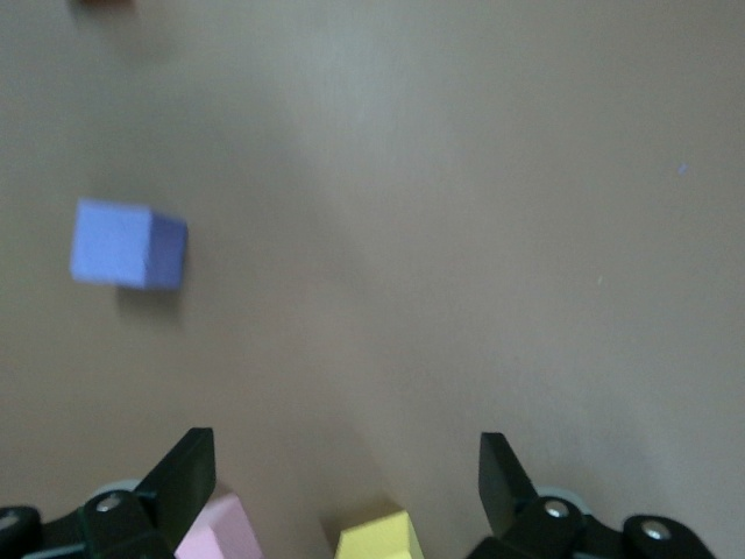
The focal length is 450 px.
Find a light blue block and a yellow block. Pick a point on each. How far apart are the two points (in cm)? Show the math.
Light blue block: pixel (128, 245), depth ~ 34.1 cm
Yellow block: pixel (389, 536), depth ~ 33.9 cm
Offset across the image ~ 29.6 cm
Depth offset = 34.1 - 33.9 = 0.2 cm
Straight-line distance = sqrt(offset across the image**2 + depth offset**2) = sqrt(29.6**2 + 0.2**2) = 29.6 cm
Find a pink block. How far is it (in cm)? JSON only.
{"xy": [221, 535], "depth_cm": 34.3}
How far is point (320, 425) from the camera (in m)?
0.39
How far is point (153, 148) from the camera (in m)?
0.40
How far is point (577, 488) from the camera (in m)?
0.37
